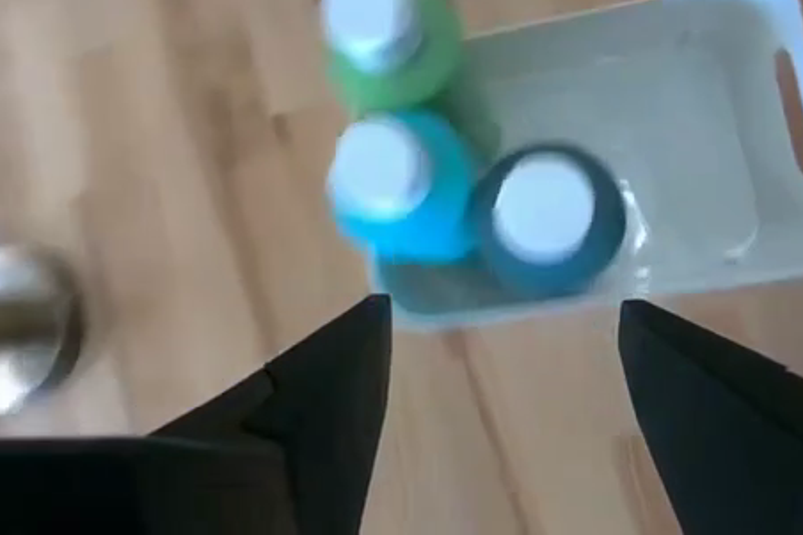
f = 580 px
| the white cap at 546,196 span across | 2.8 centimeters |
